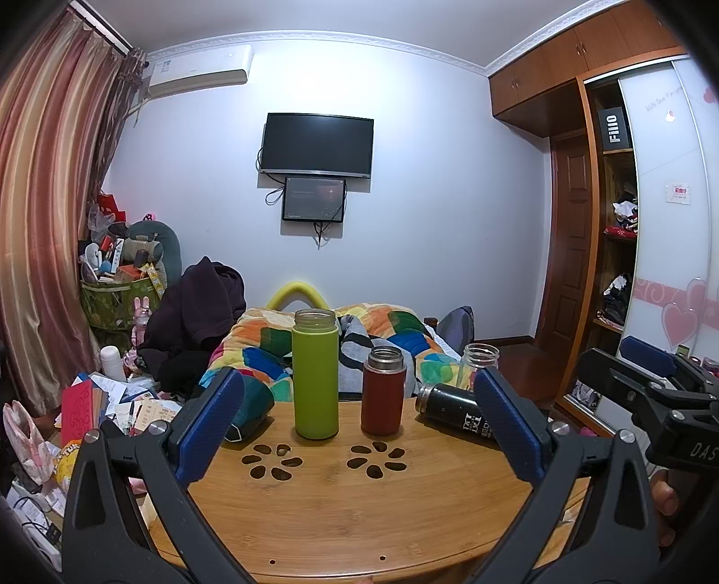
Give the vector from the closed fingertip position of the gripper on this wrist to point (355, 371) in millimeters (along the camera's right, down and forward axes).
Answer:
(-10, 153, 493)

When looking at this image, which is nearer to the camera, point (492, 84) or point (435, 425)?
point (435, 425)

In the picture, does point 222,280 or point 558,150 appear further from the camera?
point 558,150

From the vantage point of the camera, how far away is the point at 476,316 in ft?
7.175

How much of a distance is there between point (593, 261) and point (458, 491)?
4.886 feet

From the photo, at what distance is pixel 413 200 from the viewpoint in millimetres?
1892

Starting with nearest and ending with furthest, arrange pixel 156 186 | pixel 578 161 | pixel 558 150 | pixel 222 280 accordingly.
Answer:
pixel 222 280, pixel 156 186, pixel 578 161, pixel 558 150

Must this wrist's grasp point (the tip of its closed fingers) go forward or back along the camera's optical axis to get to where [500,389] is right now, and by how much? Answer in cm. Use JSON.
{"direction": "back", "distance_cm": 4.0}

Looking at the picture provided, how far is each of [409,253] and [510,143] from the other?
4.705 ft

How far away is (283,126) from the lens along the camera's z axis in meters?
1.571

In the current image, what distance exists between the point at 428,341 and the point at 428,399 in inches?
23.77

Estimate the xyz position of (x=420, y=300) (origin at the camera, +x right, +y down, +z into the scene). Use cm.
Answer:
(45.6, 7.2, 205.9)

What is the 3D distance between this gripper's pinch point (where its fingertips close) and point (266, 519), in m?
0.229

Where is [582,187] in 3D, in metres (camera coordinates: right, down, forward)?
(1.885, -0.879, 1.650)

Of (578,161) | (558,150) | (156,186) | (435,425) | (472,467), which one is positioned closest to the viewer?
(472,467)

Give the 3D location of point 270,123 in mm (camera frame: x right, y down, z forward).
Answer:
(-602, -1129, 1548)

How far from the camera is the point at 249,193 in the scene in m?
1.684

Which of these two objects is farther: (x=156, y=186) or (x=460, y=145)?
(x=460, y=145)

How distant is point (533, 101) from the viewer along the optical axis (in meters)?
1.389

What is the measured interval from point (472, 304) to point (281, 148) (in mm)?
1877

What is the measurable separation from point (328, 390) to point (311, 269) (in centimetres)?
157.6

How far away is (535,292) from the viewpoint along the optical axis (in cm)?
227.8

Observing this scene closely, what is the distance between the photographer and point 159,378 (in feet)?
2.209

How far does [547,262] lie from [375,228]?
5.558ft

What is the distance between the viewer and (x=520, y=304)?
226.4 cm

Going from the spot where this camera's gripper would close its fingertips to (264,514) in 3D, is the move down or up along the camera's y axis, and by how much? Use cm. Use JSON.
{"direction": "down", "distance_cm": 19.6}

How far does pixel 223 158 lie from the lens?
159.0 cm
